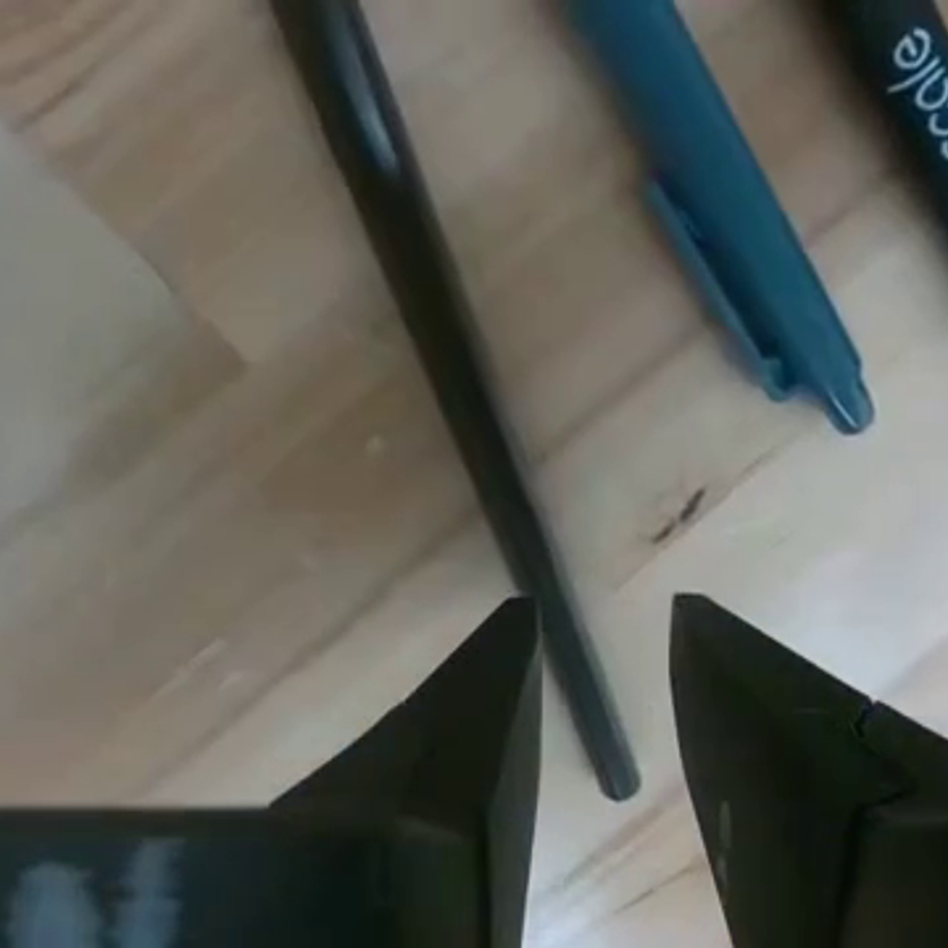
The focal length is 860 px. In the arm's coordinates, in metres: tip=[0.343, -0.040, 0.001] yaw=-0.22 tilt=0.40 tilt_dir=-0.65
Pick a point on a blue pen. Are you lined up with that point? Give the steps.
Blue pen: at (712, 196)
Spot straight below the gripper: (559, 557)
Error right in the picture ~ 0.016 m
Error up in the picture ~ 0.050 m
Picture right, in the arm's axes = (cos(yaw), sin(yaw)) = (cos(-0.22), sin(-0.22)) = (0.976, -0.218)
Picture up, in the arm's axes = (-sin(yaw), cos(yaw)) = (0.218, 0.976)
Move = error right * picture right + error up * picture up = 0.016 * (0.976, -0.218) + 0.050 * (0.218, 0.976) = (0.027, 0.045) m
Target = tip + move = (0.343, -0.040) + (0.027, 0.045) = (0.370, 0.005) m
Distance to move = sqrt(0.027**2 + 0.045**2) = 0.052 m
Lined up (within 0.02 m)? 0.052 >= 0.02, so no
